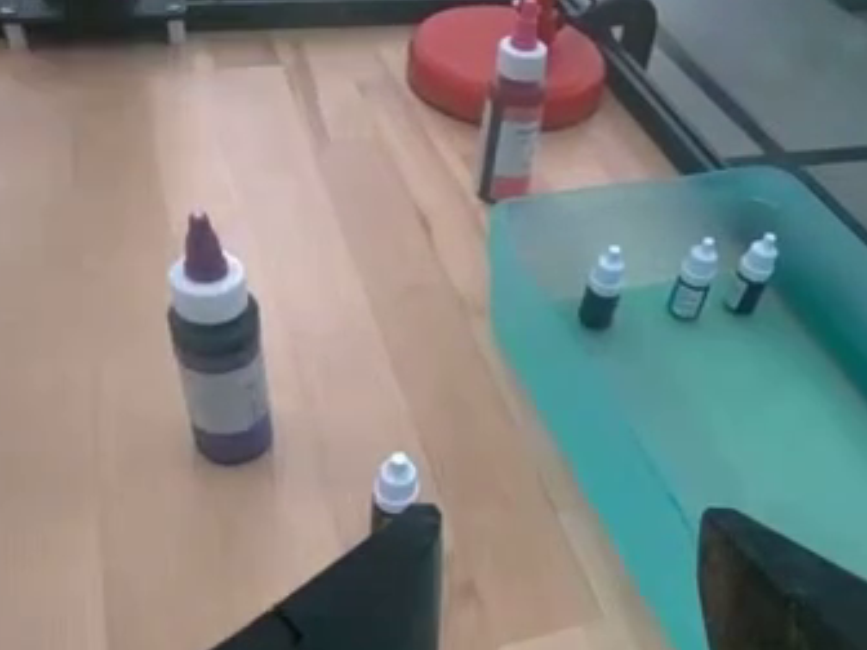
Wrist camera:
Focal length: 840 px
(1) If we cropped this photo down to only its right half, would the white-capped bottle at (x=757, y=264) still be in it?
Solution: yes
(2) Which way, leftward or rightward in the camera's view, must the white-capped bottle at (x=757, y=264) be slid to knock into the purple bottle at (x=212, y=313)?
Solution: leftward
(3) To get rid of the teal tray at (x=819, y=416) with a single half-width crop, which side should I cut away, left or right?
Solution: right
